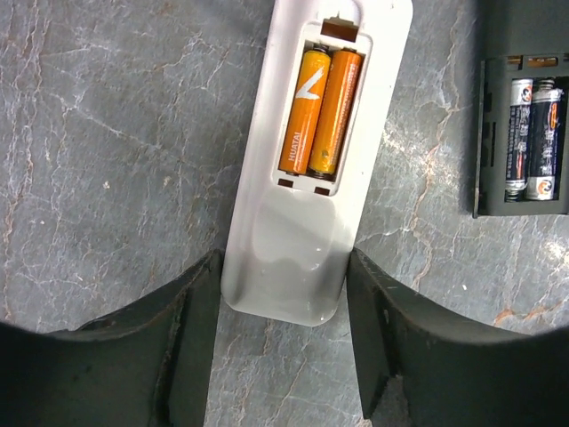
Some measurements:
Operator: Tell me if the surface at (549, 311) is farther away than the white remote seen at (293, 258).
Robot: Yes
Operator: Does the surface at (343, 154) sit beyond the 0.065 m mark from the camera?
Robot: Yes
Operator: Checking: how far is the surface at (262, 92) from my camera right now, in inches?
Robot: 4.9 in
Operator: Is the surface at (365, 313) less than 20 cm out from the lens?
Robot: Yes
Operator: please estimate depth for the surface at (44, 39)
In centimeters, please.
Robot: 13.9 cm
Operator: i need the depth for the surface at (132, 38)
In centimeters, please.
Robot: 13.8 cm
